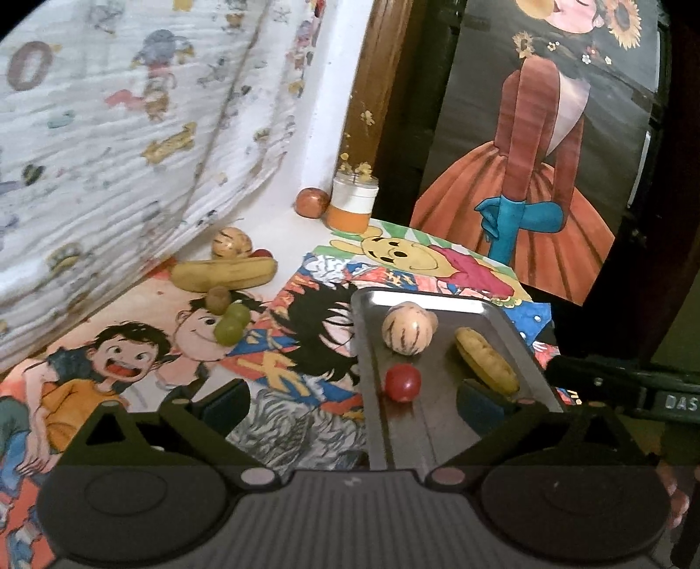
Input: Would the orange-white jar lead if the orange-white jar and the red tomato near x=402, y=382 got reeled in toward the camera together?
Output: No.
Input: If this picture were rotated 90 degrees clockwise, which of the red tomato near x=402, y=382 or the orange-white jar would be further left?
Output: The red tomato.
